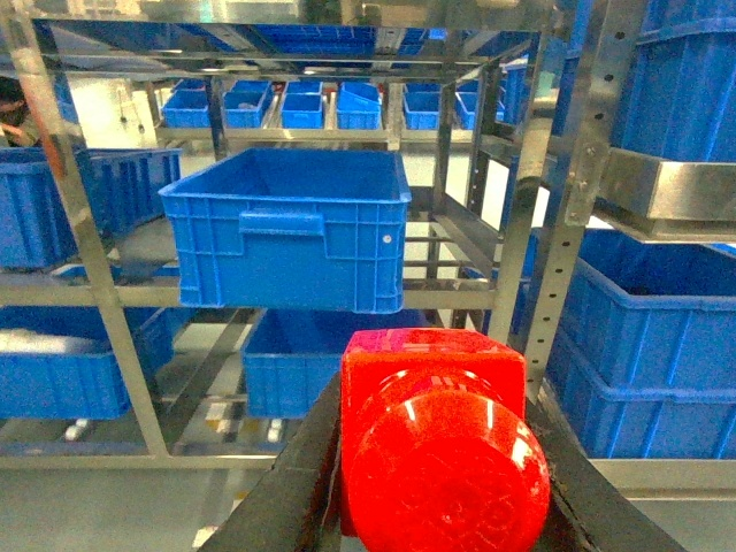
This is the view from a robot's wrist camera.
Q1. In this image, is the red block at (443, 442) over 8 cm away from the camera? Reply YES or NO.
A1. NO

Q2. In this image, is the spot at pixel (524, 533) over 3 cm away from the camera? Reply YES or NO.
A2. YES

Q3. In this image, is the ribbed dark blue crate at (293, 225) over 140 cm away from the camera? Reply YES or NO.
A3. NO

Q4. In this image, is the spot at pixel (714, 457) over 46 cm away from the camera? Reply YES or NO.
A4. YES

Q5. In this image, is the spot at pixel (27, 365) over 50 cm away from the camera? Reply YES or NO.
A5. YES

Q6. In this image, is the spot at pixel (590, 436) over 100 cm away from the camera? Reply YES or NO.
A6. NO

